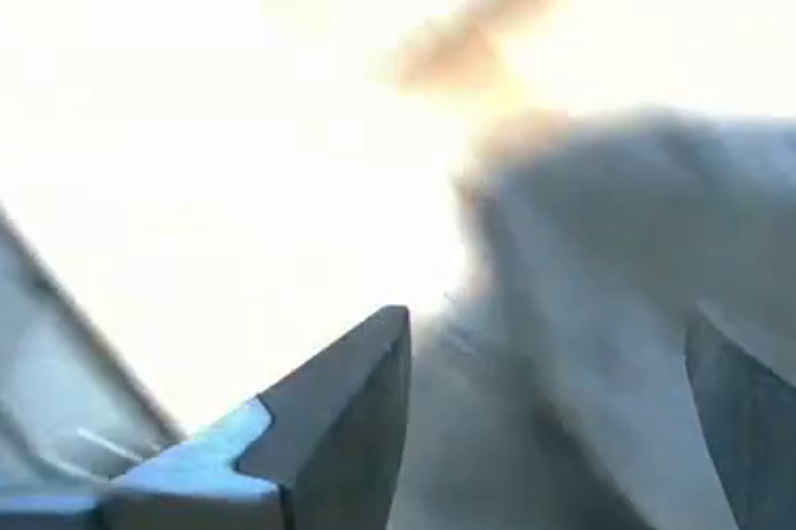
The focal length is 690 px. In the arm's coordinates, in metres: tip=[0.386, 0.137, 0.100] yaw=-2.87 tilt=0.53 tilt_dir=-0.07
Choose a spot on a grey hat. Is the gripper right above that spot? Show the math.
Grey hat: at (714, 294)
Where the gripper would land: (711, 234)
Offset right in the picture ≈ 0.002 m
Offset up in the picture ≈ -0.018 m
Picture right, in the arm's axes = (cos(yaw), sin(yaw)) = (cos(-2.87), sin(-2.87)) = (-0.963, -0.268)
Picture up, in the arm's axes = (-sin(yaw), cos(yaw)) = (0.268, -0.963)
Move = offset right · picture right + offset up · picture up = 0.002 · (-0.963, -0.268) + (-0.018) · (0.268, -0.963) = (-0.007, 0.017) m
Goal = tip + move = (0.386, 0.137) + (-0.007, 0.017) = (0.379, 0.154) m
Length of the move = √((-0.007)² + 0.017²) = 0.018 m
Lined up (within 0.02 m)? 0.018 < 0.02, so yes
